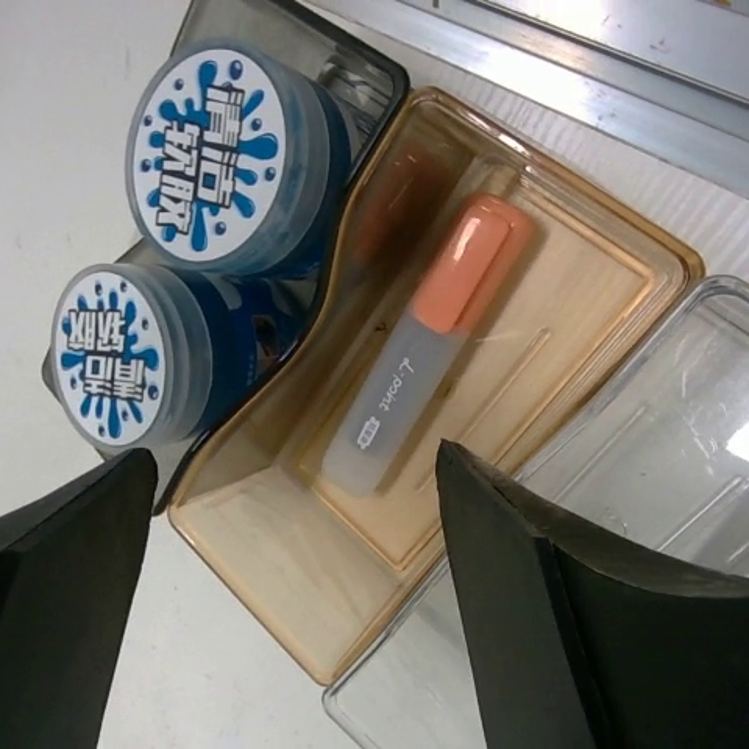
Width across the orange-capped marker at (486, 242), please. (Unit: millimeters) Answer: 22 mm, roughly.
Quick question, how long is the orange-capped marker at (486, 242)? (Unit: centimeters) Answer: 11.5 cm.
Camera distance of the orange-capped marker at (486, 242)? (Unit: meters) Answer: Estimated at 0.187 m.
